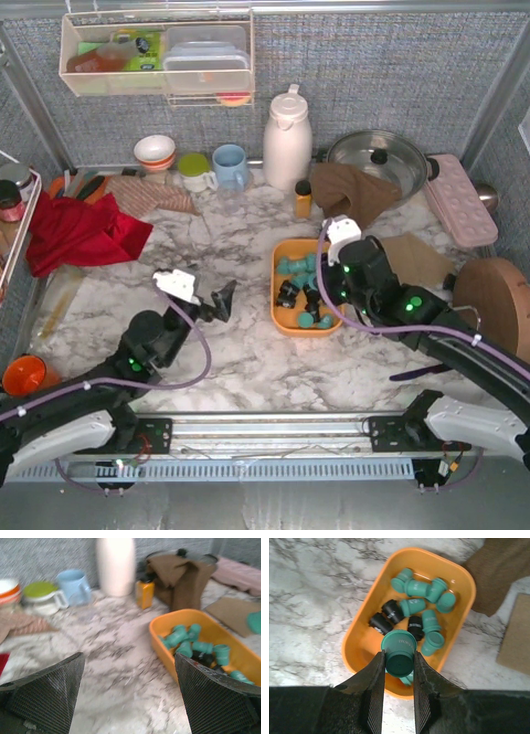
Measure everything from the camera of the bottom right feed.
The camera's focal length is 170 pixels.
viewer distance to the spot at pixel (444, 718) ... 0.052 metres
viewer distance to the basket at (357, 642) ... 0.319 metres
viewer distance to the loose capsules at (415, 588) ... 0.305 metres
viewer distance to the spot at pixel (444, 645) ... 0.289 metres
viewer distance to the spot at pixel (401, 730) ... 0.315 metres
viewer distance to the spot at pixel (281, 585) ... 0.369 metres
